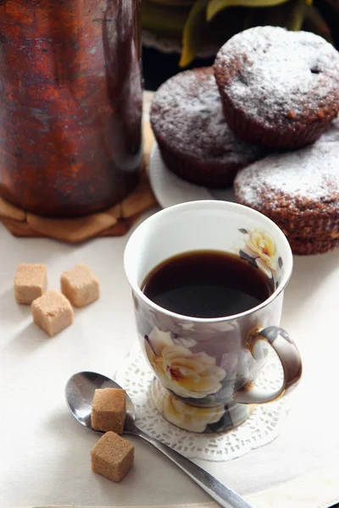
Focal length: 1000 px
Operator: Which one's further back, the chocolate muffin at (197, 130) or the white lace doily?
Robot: The chocolate muffin
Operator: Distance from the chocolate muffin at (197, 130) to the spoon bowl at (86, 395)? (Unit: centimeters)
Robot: 18.8 centimetres
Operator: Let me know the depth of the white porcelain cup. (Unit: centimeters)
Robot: 45.3 centimetres
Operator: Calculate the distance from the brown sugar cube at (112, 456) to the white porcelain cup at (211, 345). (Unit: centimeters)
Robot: 7.6 centimetres
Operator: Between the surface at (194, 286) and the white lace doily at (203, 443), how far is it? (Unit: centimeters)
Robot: 7.8 centimetres
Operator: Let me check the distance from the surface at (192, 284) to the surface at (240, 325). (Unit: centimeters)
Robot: 5.1 centimetres
